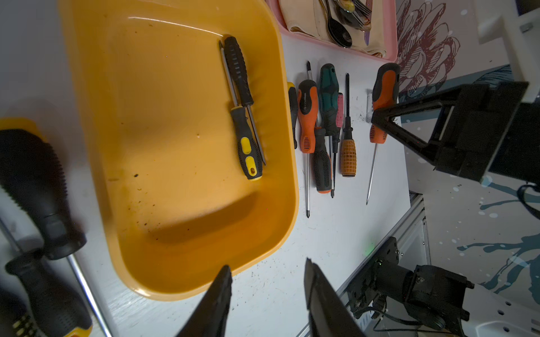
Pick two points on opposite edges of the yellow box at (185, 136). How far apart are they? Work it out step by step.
Real size ≈ 16.1 cm
Edges: (88, 155), (288, 117)
Apparent size = √((288 − 88)² + (155 − 117)²) = 204 px
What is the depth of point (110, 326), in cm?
16.9
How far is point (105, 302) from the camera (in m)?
0.17
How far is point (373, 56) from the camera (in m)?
0.40
